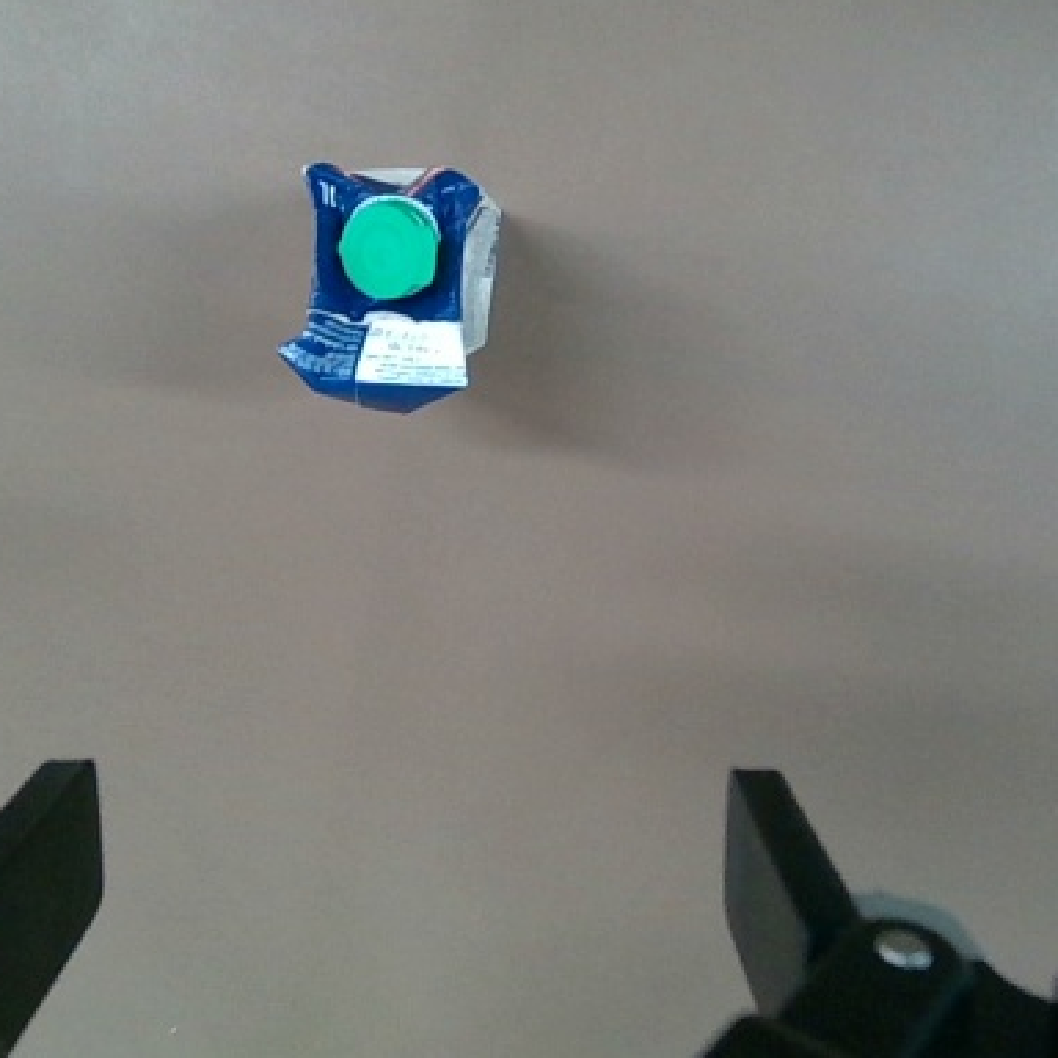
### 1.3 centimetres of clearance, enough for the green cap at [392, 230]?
no

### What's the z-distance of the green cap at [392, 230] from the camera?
approximately 34.0 centimetres

